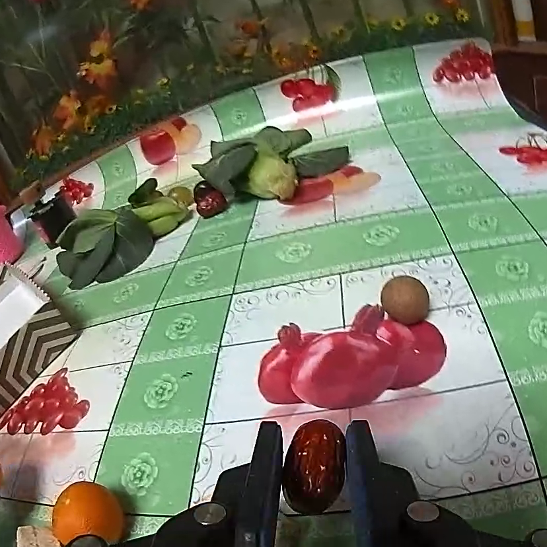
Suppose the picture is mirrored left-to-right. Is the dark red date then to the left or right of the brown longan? right
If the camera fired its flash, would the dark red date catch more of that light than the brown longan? yes
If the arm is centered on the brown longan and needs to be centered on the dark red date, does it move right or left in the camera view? left
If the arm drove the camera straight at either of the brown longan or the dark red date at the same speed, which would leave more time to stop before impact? the brown longan
